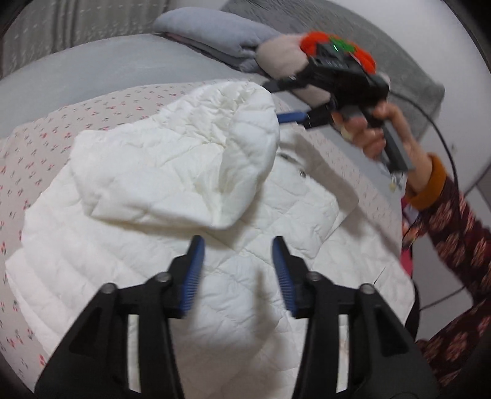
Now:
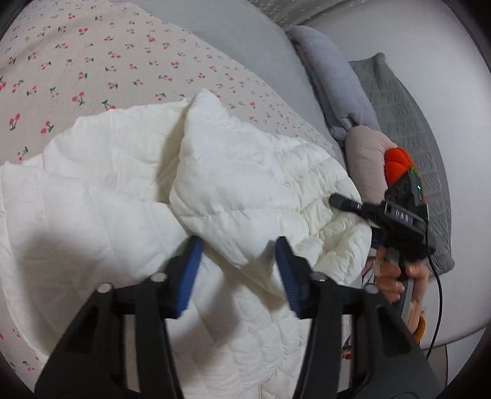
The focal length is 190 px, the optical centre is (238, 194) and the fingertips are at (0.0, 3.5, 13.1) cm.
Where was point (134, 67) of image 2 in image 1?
[44, 161]
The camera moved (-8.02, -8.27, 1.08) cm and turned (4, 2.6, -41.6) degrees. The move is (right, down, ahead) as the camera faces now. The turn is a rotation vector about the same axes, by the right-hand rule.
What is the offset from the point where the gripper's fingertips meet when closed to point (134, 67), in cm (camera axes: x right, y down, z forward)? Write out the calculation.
Same point in image 1: (44, 161)
Lens distortion: too large to triangulate
Depth ≈ 15.6 cm
Right of the camera ≈ -11.9 cm
Down from the camera ≈ -14.5 cm
From the fingertips = (right, down, depth) - fingertips = (-11.9, -14.5, 15.6) - (0.0, 3.5, 13.1) = (-11.9, -18.0, 2.5) cm
Between the fingers? no
